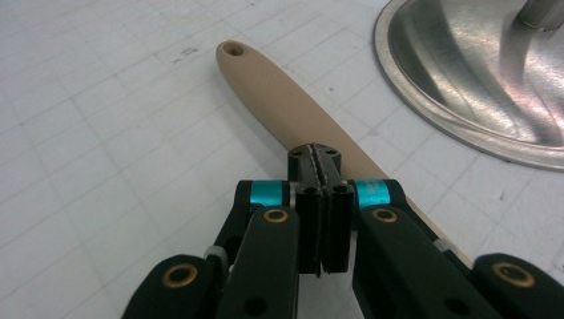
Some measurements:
Looking through the camera, the handle at 280,93 is about 12 cm away.
The range from the camera to the point at 341,210 is 7 cm.
Depth comparison of the point at 456,45 and the point at 23,176: the farther is the point at 456,45.
